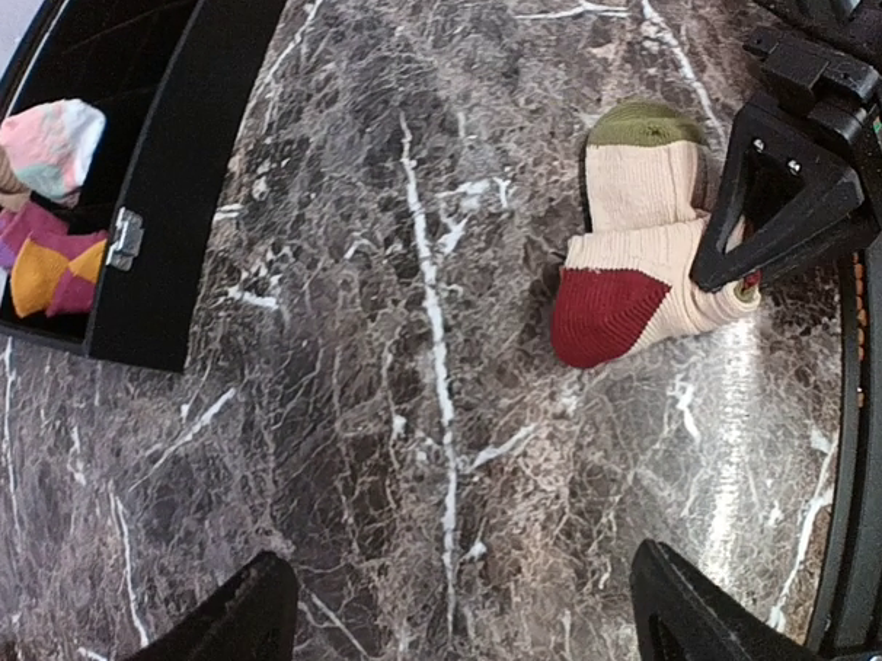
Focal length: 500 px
[request] how much further forward from the jaw tips to the black compartment box at [160, 42]
Tell me briefly.
[reply] 28.2 cm forward.
[request] how much further forward from the jaw tips to the sock at [629, 296]
Tell me briefly.
[reply] 11.2 cm forward.
[request] The gripper should point straight at the sock at [629, 296]. How far must it move in each in-plane direction? Tell me briefly.
[reply] It needs 6.6 cm right and 1.7 cm up.
[request] in gripper-cam coordinates, is the black compartment box at [160, 42] an up move or a down move? Tell me briefly.
[reply] Shift up.
